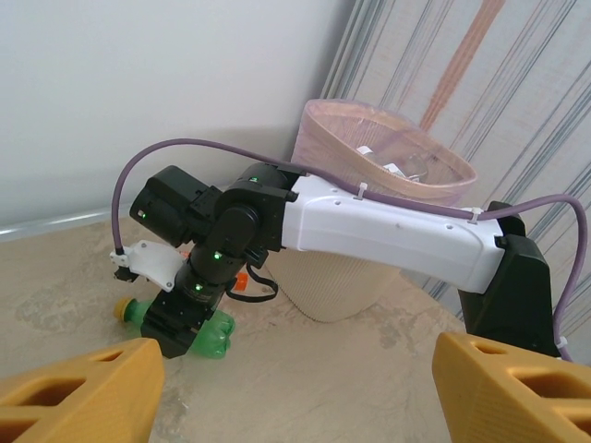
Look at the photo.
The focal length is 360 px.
Does the green bottle lie on the left-hand or right-hand side of the gripper? -> left
What distance is the green bottle from the camera at? No need to be exact. -> 46 cm
